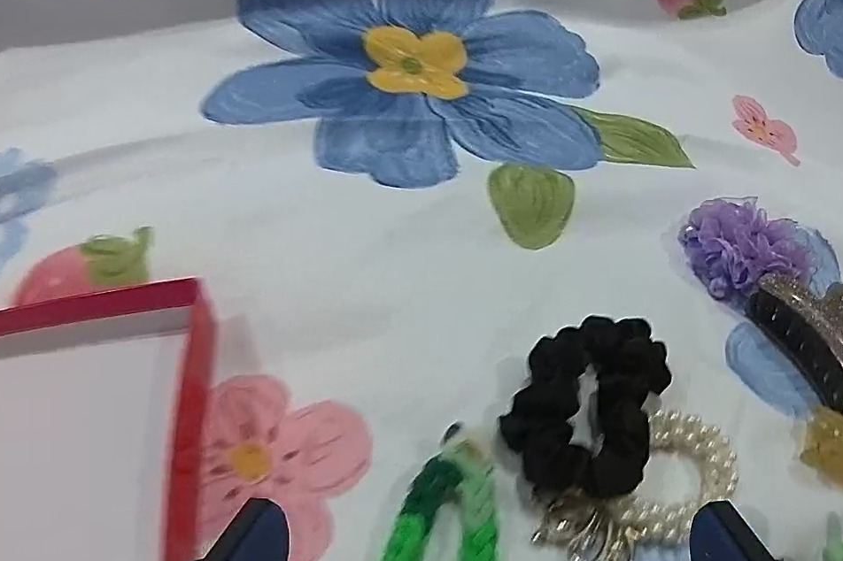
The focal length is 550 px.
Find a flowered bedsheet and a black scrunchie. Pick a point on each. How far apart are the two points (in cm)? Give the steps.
Flowered bedsheet: pixel (413, 65), depth ≈ 34.7 cm
Black scrunchie: pixel (630, 364), depth ≈ 21.2 cm
Gap in the image plane ≈ 23.8 cm
Depth gap = 34.7 - 21.2 = 13.5 cm
Total distance = √(gap in the image plane² + depth gap²) = √(23.8² + 13.5²) = 27.4 cm
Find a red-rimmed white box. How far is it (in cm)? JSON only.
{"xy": [25, 476], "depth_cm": 16.5}
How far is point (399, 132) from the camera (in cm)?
30.5
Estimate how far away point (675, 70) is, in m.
0.417
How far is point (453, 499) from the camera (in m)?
0.192
